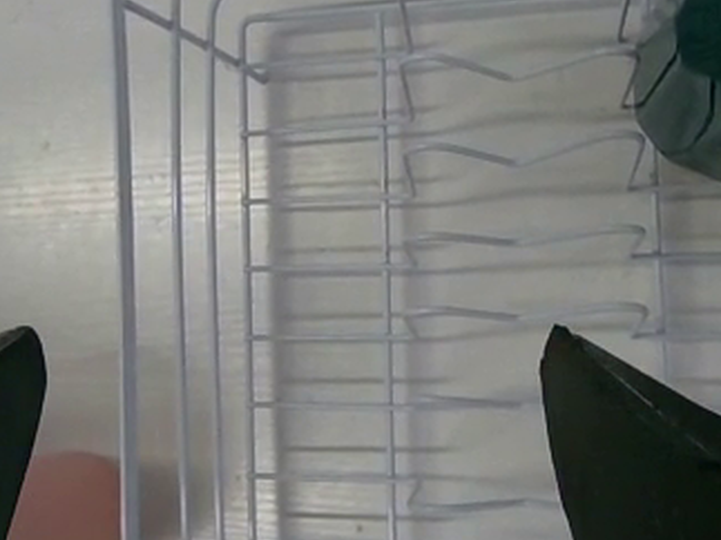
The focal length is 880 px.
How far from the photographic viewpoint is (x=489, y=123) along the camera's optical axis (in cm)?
38.9

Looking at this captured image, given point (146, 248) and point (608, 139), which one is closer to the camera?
point (608, 139)

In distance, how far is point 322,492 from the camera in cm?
40.2

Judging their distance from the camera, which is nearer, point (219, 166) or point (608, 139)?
point (608, 139)

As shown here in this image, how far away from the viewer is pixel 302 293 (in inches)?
15.88

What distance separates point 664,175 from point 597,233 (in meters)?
0.037

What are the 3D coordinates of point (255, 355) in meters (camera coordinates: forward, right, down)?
(0.407, -0.049, 0.040)

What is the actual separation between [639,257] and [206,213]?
194 millimetres

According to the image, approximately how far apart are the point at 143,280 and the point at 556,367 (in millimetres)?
303

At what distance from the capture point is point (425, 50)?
39.4 centimetres

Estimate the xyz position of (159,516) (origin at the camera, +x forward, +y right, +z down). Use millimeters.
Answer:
(416, -96, 117)

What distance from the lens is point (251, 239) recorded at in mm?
407

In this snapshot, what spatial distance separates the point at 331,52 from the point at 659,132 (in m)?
0.149

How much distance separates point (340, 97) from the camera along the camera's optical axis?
1.311 feet

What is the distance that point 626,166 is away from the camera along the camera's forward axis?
1.242 feet

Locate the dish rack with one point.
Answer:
(123, 159)

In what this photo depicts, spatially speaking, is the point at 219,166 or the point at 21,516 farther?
the point at 219,166

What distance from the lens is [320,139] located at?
0.401m
